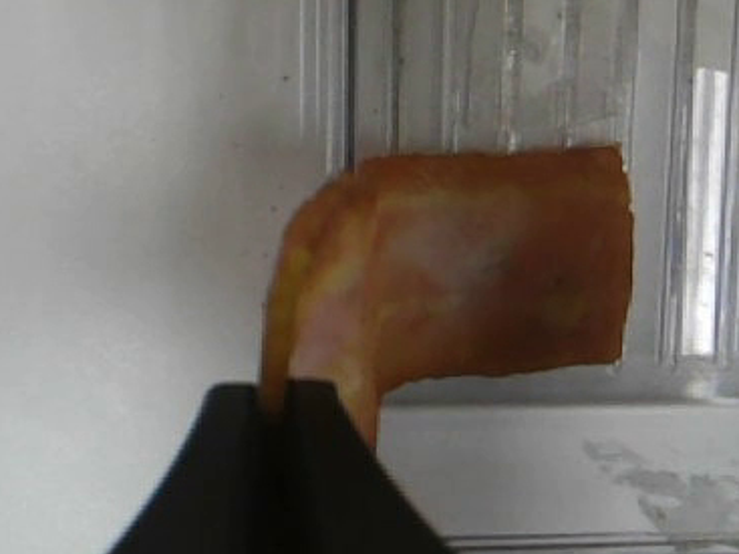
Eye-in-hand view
- please estimate depth for the spot at (186, 542)
Measure in centimeters. A rough figure will do.
- 8 cm.
- Given the spot at (506, 222) and the spot at (141, 528), return the one closer to the camera.
- The spot at (141, 528).
- From the spot at (506, 222), how far is the spot at (141, 528)? Measure in centimeters. A rough figure will do.
- 12 cm.
- Depth of the spot at (23, 158) from the viewer? Measure in centimeters. A rough figure will do.
- 18 cm.
- Please give distance of the spot at (186, 542) from the spot at (65, 129). Measure in centimeters. A rough figure will do.
- 12 cm.
- What's the length of the vector from the spot at (174, 236) to the spot at (23, 158)? Measure in centimeters. A rough figure will do.
- 3 cm.
- What's the camera depth reading for the spot at (174, 236)? Measure in centimeters. A rough figure will do.
- 19 cm.
- Distance of the spot at (121, 387) from the lens? Measure in centimeters. A rough figure will do.
- 19 cm.
